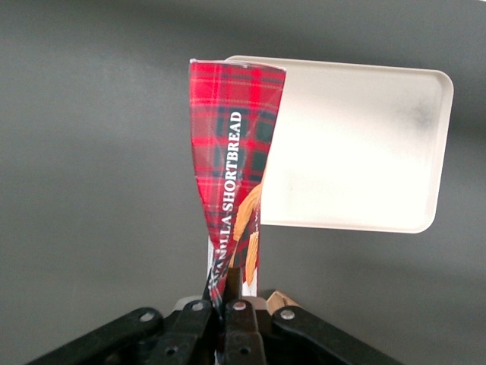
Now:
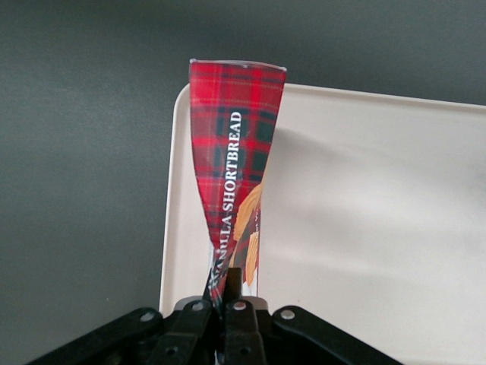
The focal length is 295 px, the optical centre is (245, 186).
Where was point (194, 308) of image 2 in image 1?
on the gripper
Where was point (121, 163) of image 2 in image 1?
[184, 109]
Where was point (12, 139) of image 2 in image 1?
[122, 98]
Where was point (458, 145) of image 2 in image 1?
[384, 92]
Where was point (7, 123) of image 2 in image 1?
[120, 89]
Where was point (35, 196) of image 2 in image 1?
[135, 131]
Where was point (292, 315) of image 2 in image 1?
on the gripper
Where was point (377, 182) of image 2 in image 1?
[336, 116]
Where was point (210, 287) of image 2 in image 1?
on the gripper
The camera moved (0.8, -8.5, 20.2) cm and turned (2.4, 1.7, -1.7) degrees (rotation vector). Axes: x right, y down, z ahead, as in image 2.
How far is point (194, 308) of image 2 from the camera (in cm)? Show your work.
Same point in image 1: it moves with the camera, so can't triangulate
Depth by eye ≈ 11.5 cm
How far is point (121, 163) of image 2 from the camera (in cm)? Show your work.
Same point in image 1: (184, 109)
Lens distortion: small
Without the rotation = (184, 109) rotated by (-2.4, -1.7, 1.7) degrees = (178, 120)
Shift in x = 178 - 121 = 57 px
Pixels from centre = 178 - 245 = -67 px
Depth = (focal length × move right - pixels from centre × move ahead) / shift = (295 × 0.8 - (-67) × 20.2) / 57 = (236 - (-1353.4)) / 57 = 1589.4 / 57 = 27.9 cm
